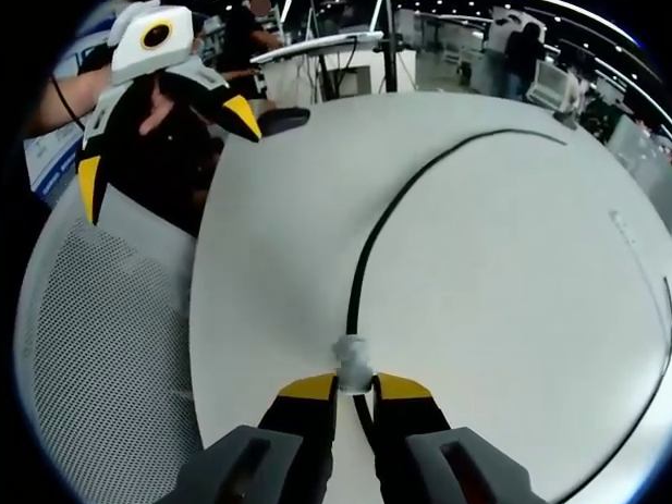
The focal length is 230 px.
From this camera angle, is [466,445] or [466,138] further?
[466,138]

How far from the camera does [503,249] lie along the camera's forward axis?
160 mm

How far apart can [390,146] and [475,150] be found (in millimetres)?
121

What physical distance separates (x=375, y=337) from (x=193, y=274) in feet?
0.581

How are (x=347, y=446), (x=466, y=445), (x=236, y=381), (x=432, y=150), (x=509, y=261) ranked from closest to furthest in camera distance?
(x=466, y=445), (x=347, y=446), (x=236, y=381), (x=509, y=261), (x=432, y=150)

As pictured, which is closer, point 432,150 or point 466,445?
point 466,445

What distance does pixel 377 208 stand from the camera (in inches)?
8.09

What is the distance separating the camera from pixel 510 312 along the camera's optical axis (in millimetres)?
130

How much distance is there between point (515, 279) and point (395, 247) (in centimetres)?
10.6

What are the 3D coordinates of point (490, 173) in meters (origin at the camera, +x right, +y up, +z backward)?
(0.184, 0.098, -0.221)

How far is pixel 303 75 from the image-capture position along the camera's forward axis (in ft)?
4.043

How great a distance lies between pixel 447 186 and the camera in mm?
213

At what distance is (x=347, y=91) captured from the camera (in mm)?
2057

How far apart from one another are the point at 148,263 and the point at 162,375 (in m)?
0.113

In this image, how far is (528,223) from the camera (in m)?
0.172

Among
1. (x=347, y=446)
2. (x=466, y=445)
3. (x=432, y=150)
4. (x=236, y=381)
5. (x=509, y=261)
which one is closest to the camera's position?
(x=466, y=445)

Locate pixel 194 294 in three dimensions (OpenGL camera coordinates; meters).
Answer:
(-0.130, -0.037, -0.180)

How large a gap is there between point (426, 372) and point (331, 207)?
16.1 centimetres

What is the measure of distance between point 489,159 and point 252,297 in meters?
0.320

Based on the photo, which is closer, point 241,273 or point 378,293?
point 378,293

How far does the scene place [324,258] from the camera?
0.595 feet

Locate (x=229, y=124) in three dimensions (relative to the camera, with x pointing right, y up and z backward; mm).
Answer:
(-93, 111, -163)

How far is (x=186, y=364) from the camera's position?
6.48 inches
